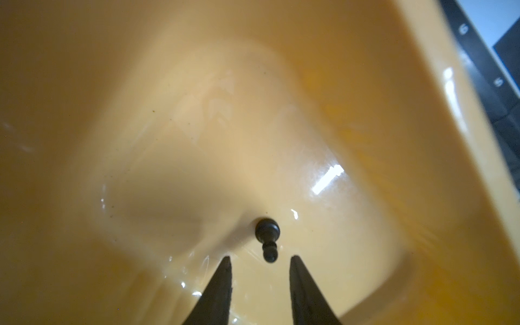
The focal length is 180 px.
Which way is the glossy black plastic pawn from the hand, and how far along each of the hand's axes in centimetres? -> 0.6 cm right, then 0.4 cm up, then 2.1 cm forward
